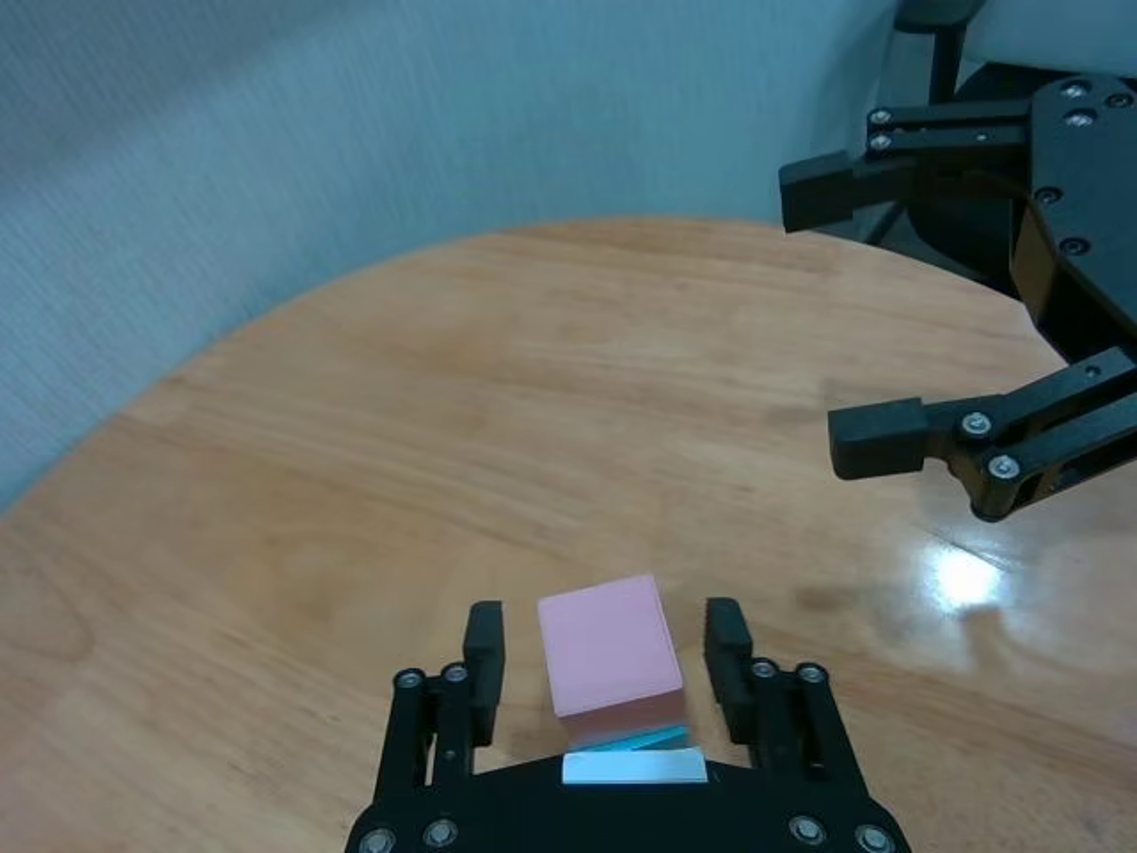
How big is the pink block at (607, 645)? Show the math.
Physical span ≈ 3.5 cm
Endpoints: (595, 587), (627, 734)
Apparent span = √((627 - 595)² + (734 - 587)²) = 150 px
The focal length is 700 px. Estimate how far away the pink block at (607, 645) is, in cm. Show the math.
Distance = focal length · physical span / apparent span = 700 · 3.5 / 150 = 16.3 cm
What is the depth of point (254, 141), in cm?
39.1
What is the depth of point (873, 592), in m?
0.255
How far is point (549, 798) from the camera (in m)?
0.108
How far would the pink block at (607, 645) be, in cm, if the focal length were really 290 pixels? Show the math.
Distance = focal length · physical span / apparent span = 290 · 3.5 / 150 = 6.8 cm
